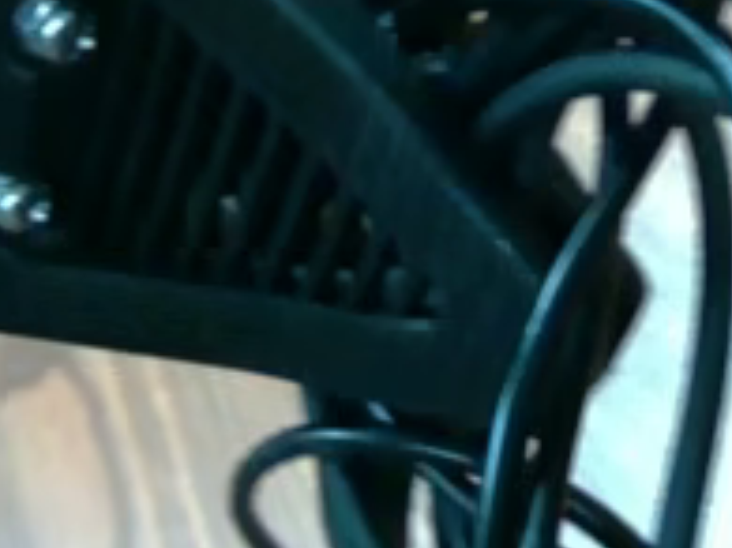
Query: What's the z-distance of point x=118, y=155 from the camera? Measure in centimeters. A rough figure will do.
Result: Point x=118, y=155 sits about 13 cm away.
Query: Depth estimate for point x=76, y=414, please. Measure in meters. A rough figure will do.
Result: Its depth is about 0.54 m.
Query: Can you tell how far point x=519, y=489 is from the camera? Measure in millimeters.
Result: It's 111 mm away.
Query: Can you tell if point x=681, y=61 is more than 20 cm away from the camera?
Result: Nope.
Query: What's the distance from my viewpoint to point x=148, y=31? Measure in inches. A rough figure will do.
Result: 5 in from the camera.
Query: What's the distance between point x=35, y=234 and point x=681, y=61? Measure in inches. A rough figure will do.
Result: Approximately 3 in.
